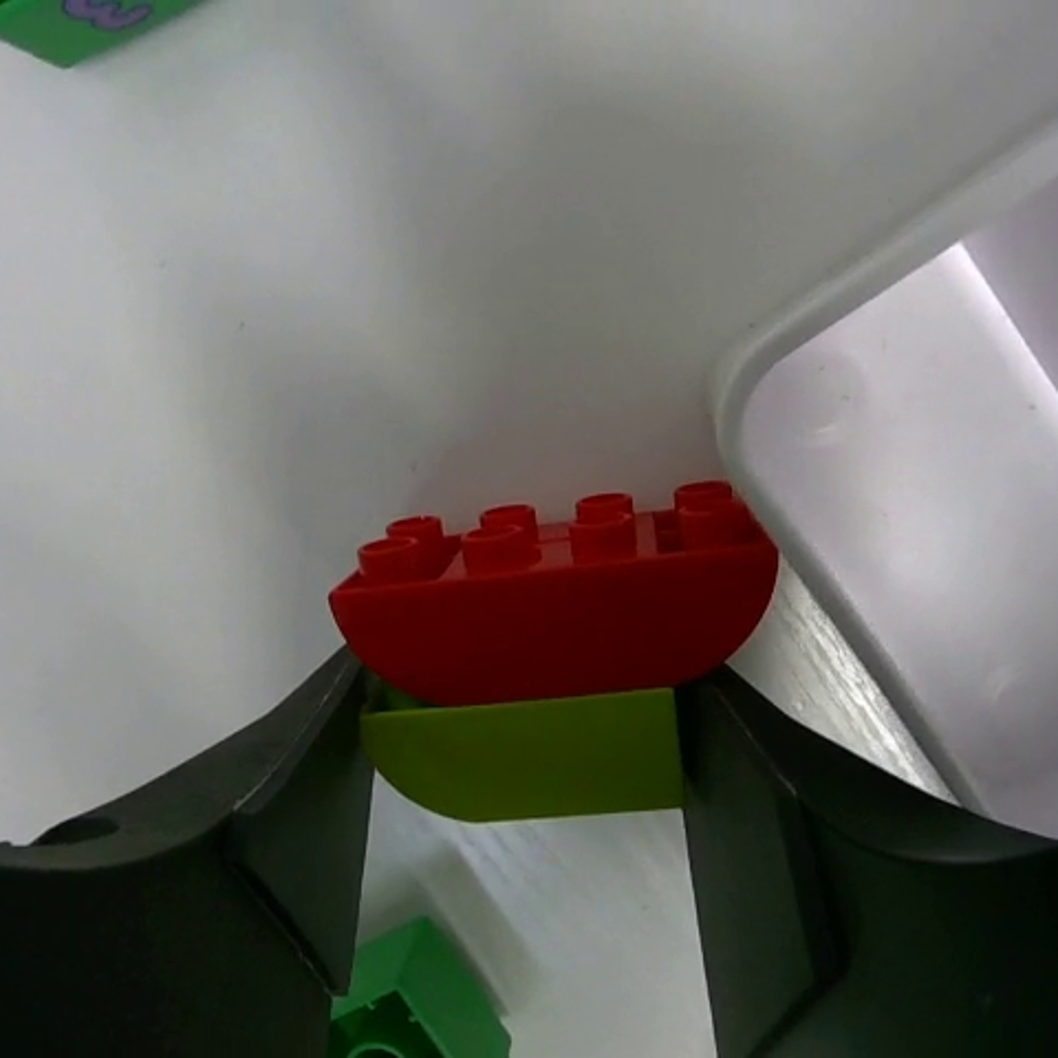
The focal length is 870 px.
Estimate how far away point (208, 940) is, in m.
0.068
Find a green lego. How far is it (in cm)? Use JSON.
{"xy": [417, 1003], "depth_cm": 14.9}
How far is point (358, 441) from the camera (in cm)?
15.2
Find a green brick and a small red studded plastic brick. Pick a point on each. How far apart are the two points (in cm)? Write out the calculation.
Green brick: pixel (598, 754), depth ≈ 12.4 cm
Small red studded plastic brick: pixel (607, 600), depth ≈ 11.8 cm
Offset in the image plane ≈ 2.2 cm
Depth offset = 12.4 − 11.8 = 0.6 cm
Total distance = √(offset in the image plane² + depth offset²) = √(2.2² + 0.6²) = 2.3 cm
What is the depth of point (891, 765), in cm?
15.2
